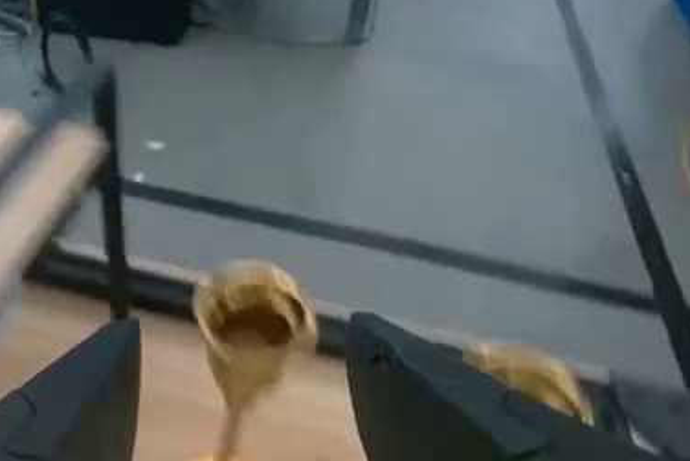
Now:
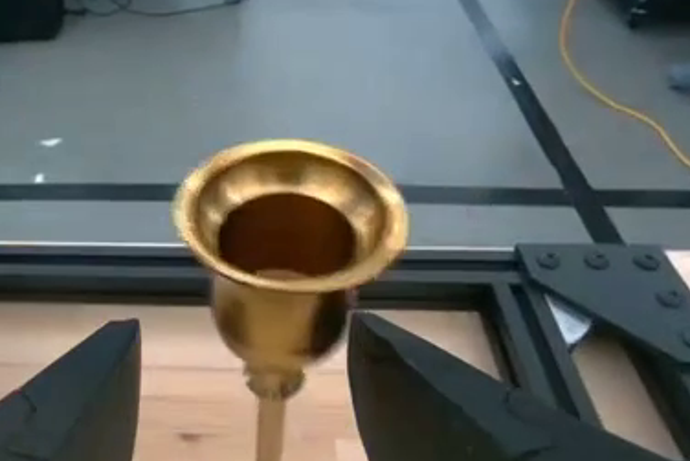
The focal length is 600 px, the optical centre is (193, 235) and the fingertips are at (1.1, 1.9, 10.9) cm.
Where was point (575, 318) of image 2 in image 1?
[649, 443]
